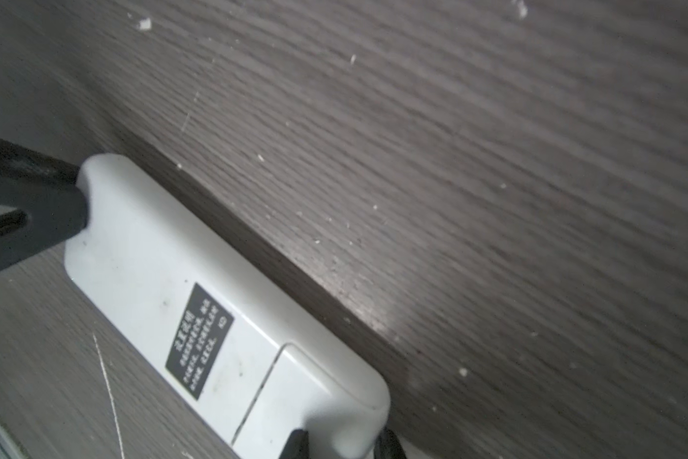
| left or right from the jaws to the black label | left |
| the black label distance from viewpoint (inches) | 4.1 |
| the black label vertical alignment error from the gripper's centerline, hand camera (inches) | up 0.8 |
